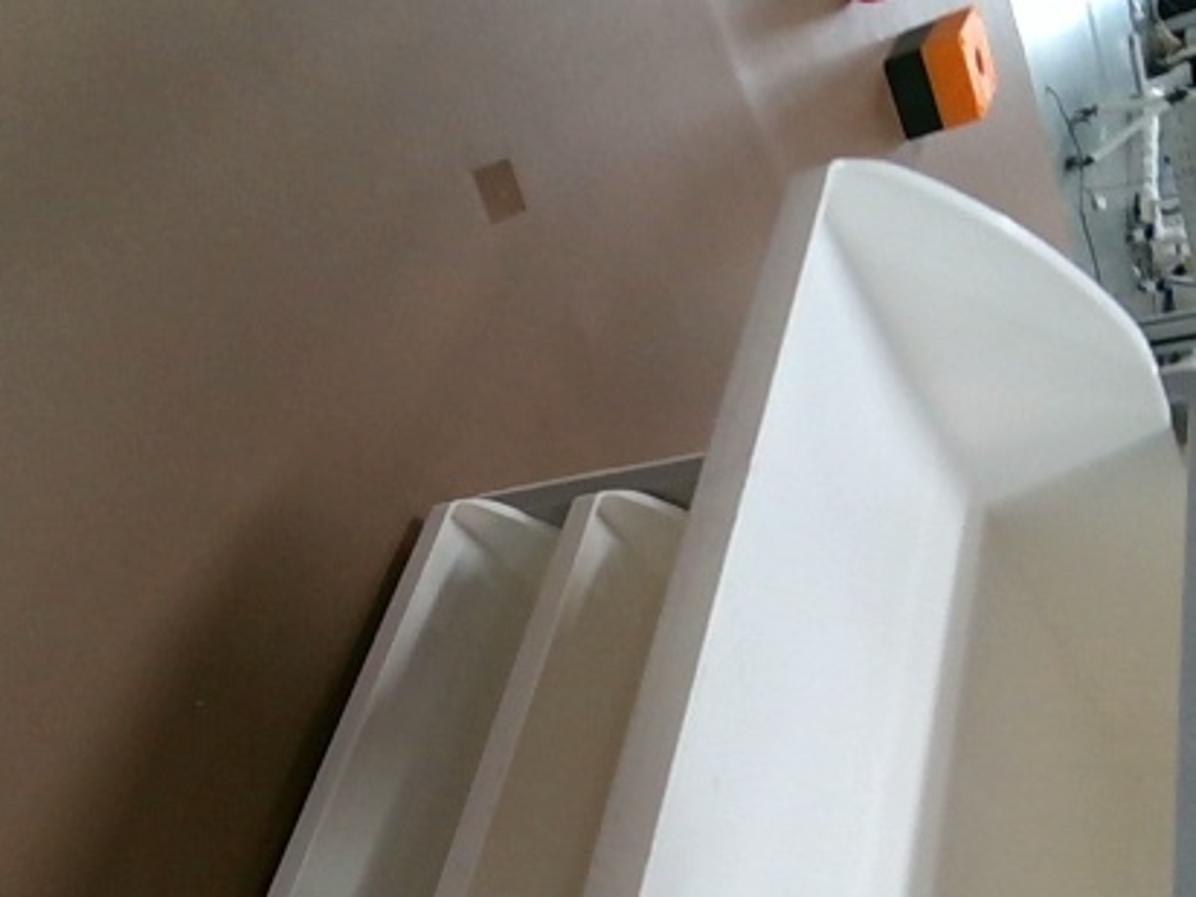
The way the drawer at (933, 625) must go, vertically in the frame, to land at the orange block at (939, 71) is up.
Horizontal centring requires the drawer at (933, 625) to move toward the left.
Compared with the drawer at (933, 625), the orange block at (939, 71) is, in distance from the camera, farther.
